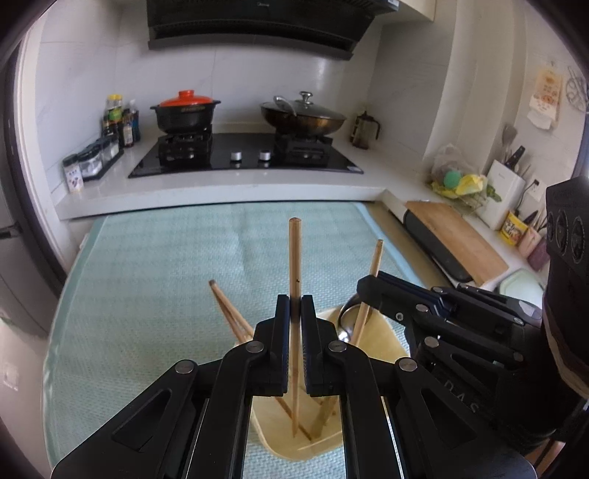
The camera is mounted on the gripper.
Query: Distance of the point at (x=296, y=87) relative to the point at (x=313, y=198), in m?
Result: 0.66 meters
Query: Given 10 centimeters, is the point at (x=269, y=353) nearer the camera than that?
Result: yes
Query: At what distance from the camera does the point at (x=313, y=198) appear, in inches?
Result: 25 inches
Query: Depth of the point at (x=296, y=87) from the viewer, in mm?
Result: 887 millimeters
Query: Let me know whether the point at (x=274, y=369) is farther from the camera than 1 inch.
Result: yes
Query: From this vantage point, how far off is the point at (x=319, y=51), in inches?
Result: 28 inches
